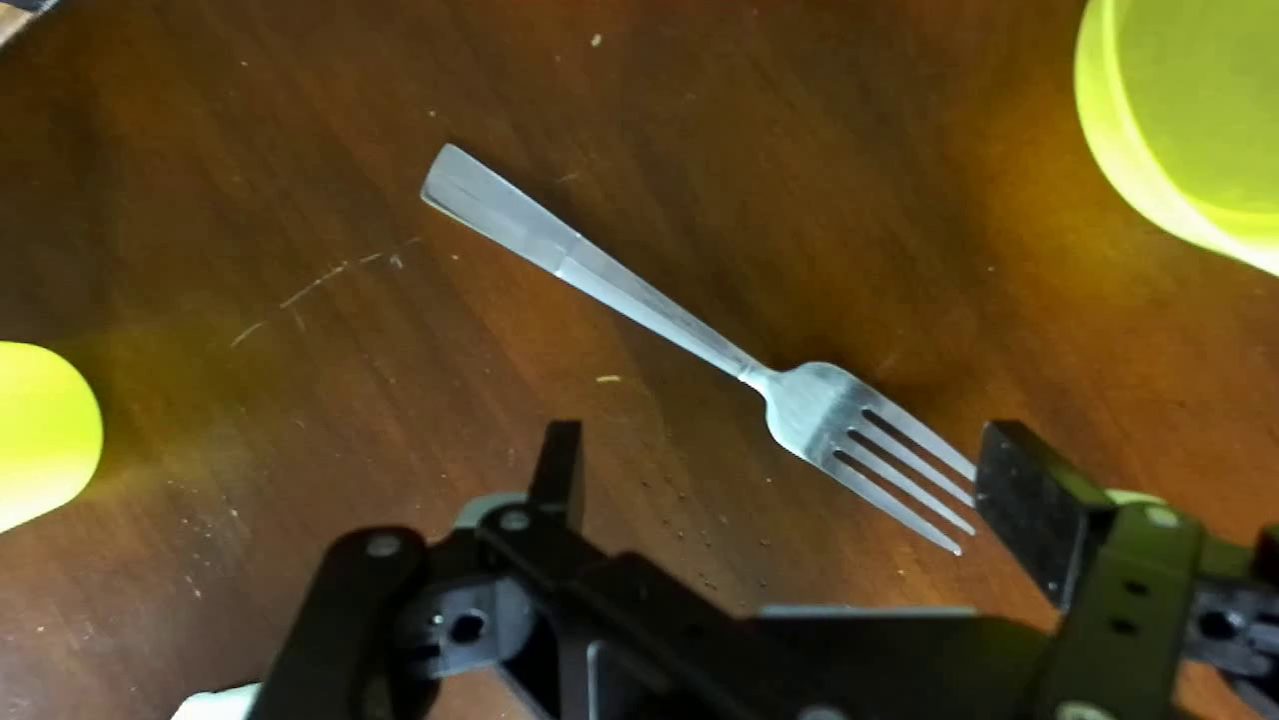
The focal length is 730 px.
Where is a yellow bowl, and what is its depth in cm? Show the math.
Location: (51, 418)
Endpoints: (51, 352), (51, 509)
Apparent size = 509 − 352 = 157 px
True size ≈ 5.2 cm
Depth = focal length × true size / apparent size = 730 × 5.2 / 157 = 24.2 cm
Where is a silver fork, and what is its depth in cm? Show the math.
Location: (832, 416)
Endpoints: (434, 162), (887, 455)
Apparent size = √((887 − 434)² + (455 − 162)²) = 539 px
True size ≈ 16.0 cm
Depth = focal length × true size / apparent size = 730 × 16.0 / 539 = 21.7 cm
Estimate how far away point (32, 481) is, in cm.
22.7
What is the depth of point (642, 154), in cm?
21.4
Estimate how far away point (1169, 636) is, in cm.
8.3
